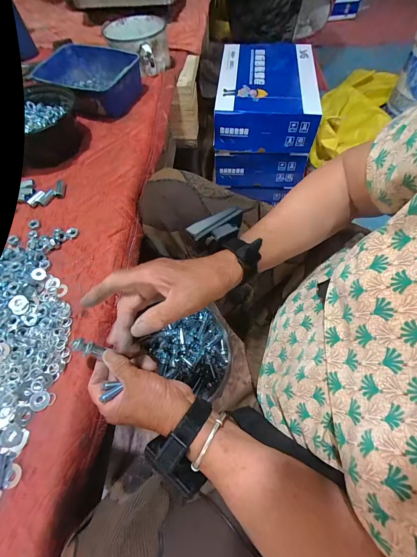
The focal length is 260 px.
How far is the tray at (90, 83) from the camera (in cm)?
57.0
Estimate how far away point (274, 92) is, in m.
0.781
